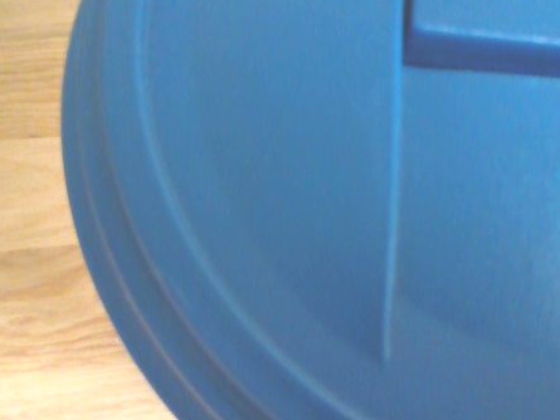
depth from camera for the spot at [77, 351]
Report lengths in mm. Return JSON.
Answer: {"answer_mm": 313}
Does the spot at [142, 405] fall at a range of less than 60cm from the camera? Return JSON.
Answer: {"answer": true}
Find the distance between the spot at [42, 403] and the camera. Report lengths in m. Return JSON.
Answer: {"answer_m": 0.305}
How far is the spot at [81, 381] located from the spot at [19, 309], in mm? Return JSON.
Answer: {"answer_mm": 39}
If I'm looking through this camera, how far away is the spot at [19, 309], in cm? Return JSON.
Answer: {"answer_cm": 31.5}
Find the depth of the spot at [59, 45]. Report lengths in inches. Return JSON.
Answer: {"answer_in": 14.0}
